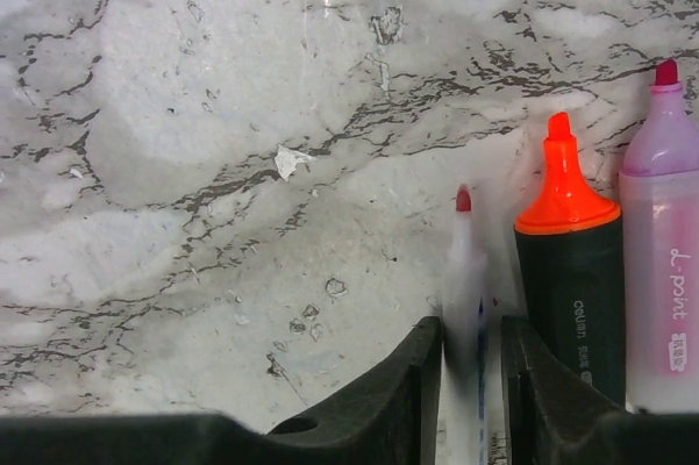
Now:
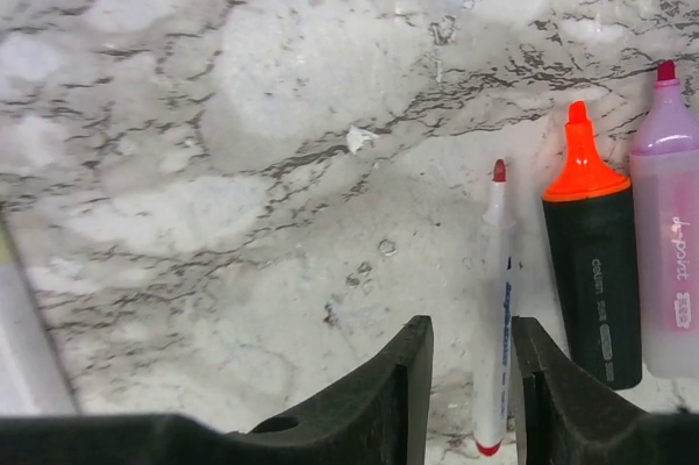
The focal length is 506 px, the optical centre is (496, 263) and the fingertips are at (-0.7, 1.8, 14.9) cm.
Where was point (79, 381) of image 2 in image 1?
out of view
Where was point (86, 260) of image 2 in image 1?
out of view
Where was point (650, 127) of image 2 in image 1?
[645, 142]
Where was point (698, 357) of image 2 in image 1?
[692, 400]
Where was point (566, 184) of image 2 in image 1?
[545, 214]
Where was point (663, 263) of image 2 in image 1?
[657, 301]
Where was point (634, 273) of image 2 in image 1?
[623, 312]
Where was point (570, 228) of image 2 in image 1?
[549, 265]
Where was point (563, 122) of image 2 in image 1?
[541, 137]
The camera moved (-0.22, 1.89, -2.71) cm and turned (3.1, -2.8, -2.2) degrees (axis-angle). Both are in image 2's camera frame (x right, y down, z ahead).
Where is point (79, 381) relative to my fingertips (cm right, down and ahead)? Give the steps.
In image 1: out of view, so can't triangulate
Estimated depth ≈ 20.2 cm
Right of the camera ≈ -16.9 cm
Down from the camera ≈ 4.8 cm
From the fingertips = (right, down, depth) - fingertips = (-16.9, 4.8, 20.2) - (-0.7, 1.8, 14.9) = (-16.2, 3.0, 5.3) cm
Would closing now pinch that exact spot? no
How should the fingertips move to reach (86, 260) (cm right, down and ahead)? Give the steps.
In image 1: out of view, so can't triangulate
Estimated depth ≈ 18.2 cm
Right of the camera ≈ -15.0 cm
Down from the camera ≈ -0.1 cm
From the fingertips = (right, down, depth) - fingertips = (-15.0, -0.1, 18.2) - (-0.7, 1.8, 14.9) = (-14.3, -1.9, 3.3) cm
Would closing now pinch that exact spot? no
